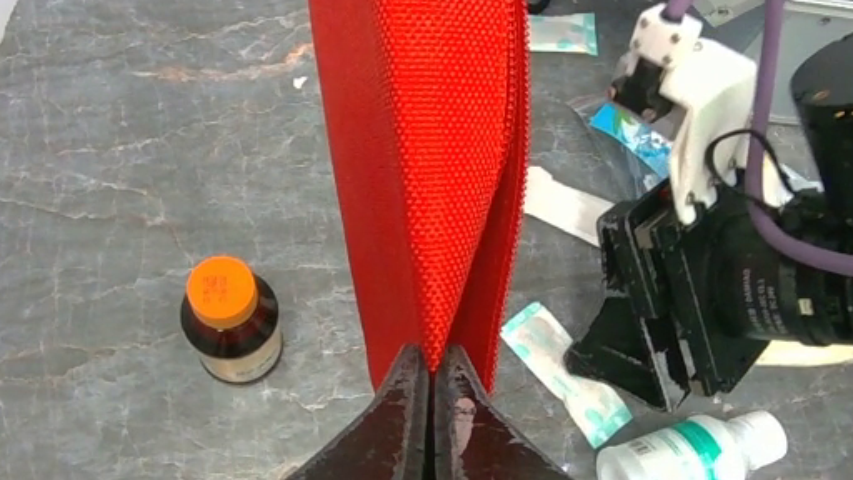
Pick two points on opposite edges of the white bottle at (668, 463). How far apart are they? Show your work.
Actual size ≈ 10.5 cm
Endpoints: (599, 475), (786, 444)
Apparent size = √((786 - 599)² + (475 - 444)²) = 190 px
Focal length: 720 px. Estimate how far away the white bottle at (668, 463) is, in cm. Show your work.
Depth = focal length · actual size / apparent size = 720 · 10.5 / 190 = 39.8 cm
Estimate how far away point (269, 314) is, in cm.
33.5
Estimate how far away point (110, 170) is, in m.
0.421
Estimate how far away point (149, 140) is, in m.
0.432
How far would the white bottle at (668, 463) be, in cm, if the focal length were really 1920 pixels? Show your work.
Depth = focal length · actual size / apparent size = 1920 · 10.5 / 190 = 106.1 cm
